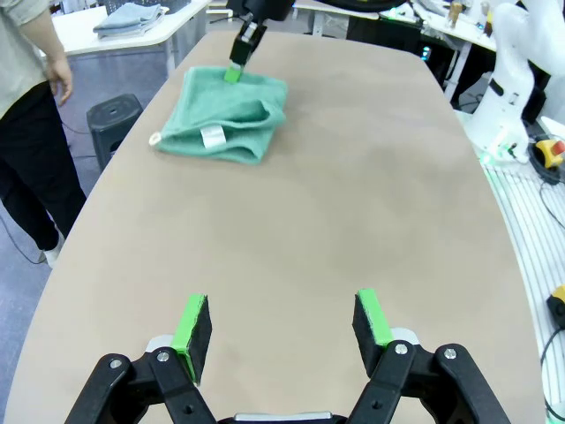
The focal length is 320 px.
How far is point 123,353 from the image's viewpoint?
267 millimetres

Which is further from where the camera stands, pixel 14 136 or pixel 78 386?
pixel 14 136

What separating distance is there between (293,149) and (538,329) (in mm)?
561

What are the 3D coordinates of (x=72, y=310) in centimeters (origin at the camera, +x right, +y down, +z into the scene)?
(-22.6, 10.0, 28.6)

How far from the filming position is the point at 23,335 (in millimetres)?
1030

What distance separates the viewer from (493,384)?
0.258 m

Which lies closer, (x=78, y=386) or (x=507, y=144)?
(x=78, y=386)

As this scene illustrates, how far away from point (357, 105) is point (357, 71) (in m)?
0.150

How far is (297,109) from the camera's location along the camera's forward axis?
20.89 inches

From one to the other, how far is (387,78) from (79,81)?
2833 mm

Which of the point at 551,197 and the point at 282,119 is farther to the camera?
the point at 551,197

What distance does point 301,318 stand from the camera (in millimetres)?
306

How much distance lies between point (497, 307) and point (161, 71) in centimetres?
281.2

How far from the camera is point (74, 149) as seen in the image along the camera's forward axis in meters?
1.768

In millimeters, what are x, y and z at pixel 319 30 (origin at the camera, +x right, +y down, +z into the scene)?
(208, -1029, 1541)

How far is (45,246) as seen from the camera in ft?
3.569

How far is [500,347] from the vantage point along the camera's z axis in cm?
28.5

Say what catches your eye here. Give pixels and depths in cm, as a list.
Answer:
- folded pale blue-grey cloth [128,18]: 74.2 cm
- white label [213,134]: 42.9 cm
